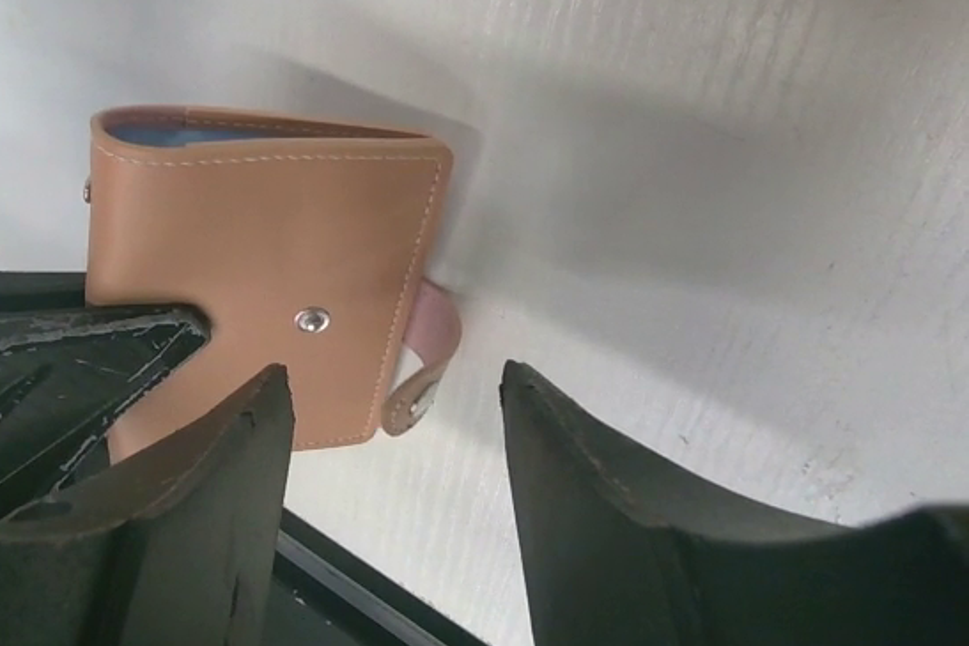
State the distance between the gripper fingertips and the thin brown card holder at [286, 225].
41 millimetres

